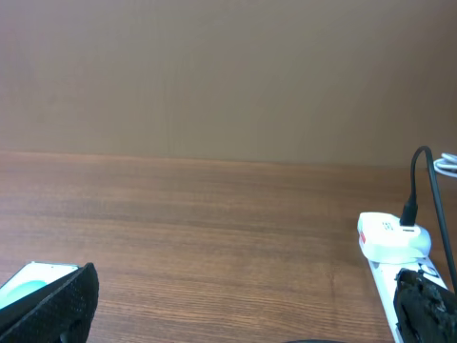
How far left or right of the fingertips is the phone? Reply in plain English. Maybe 23.3 centimetres to the left.
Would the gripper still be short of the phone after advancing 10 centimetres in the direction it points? yep
